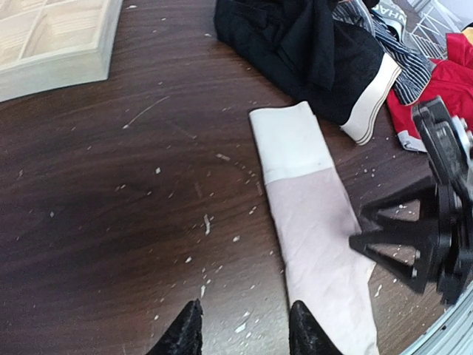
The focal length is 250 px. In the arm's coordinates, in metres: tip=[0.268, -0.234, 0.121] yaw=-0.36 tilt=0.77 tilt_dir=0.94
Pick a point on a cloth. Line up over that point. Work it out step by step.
Cloth: at (327, 275)
Where the gripper would land: (213, 284)
Error right in the image ≈ 0.102 m
Error up in the image ≈ 0.005 m
Image right, in the arm's axes = (cos(yaw), sin(yaw)) = (cos(-0.36), sin(-0.36)) = (0.936, -0.352)
Image up, in the arm's axes = (-sin(yaw), cos(yaw)) = (0.352, 0.936)
Move = error right × image right + error up × image up = 0.102 × (0.936, -0.352) + 0.005 × (0.352, 0.936) = (0.097, -0.031) m
Target = tip + move = (0.268, -0.234) + (0.097, -0.031) = (0.365, -0.265) m
Length of the move = √(0.097² + (-0.031)²) = 0.102 m
Lined up before moving (within 0.02 m)? 0.102 ≥ 0.02, so no
